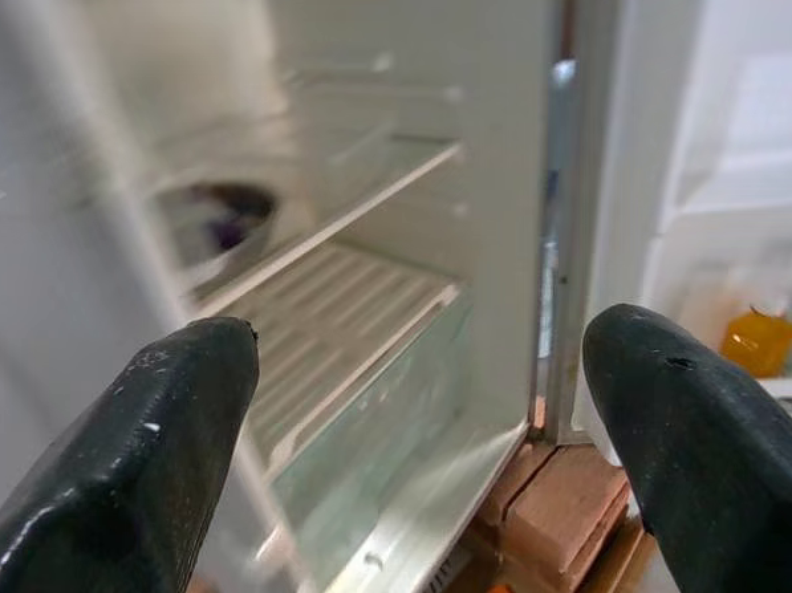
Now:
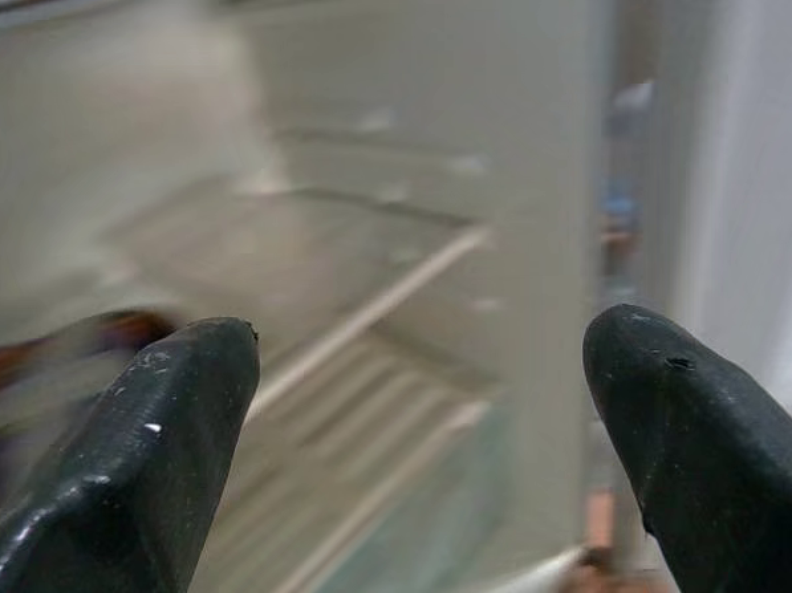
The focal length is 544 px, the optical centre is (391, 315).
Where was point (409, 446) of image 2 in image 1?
[412, 312]
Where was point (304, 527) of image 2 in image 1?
[339, 361]
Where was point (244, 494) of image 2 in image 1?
[284, 346]
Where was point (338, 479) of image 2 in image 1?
[360, 332]
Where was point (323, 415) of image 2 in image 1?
[337, 296]
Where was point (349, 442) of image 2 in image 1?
[364, 311]
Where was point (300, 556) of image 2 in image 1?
[340, 377]
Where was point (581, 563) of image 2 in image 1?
[526, 439]
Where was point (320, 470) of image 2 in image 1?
[344, 328]
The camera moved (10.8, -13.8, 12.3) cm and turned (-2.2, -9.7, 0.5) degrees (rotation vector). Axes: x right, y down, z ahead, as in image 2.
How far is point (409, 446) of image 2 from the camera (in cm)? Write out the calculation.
Same point in image 1: (412, 312)
Lens distortion: small
With the camera's turn undone = (412, 312) rotated by (2.2, 9.7, -0.5) degrees = (506, 290)
Shift in y = 290 - 446 = -156 px
Pixels from centre = 290 - 315 = -25 px
Depth = (focal length * move down - pixels from centre * move ahead) / shift = (544 * (-13.8) - (-25) * 12.3) / (-156) = (-7507.2 - (-307.5)) / (-156) = -7199.7 / (-156) = 46.2 cm
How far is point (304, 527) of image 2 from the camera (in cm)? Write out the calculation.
Same point in image 1: (339, 361)
Lens distortion: small
With the camera's turn undone = (339, 361) rotated by (2.2, 9.7, -0.5) degrees = (432, 340)
Shift in y = 340 - 527 = -187 px
Pixels from centre = 340 - 315 = 25 px
Depth = (focal length * move down - pixels from centre * move ahead) / shift = (544 * (-13.8) - 25 * 12.3) / (-187) = (-7507.2 - 307.5) / (-187) = -7814.7 / (-187) = 41.8 cm
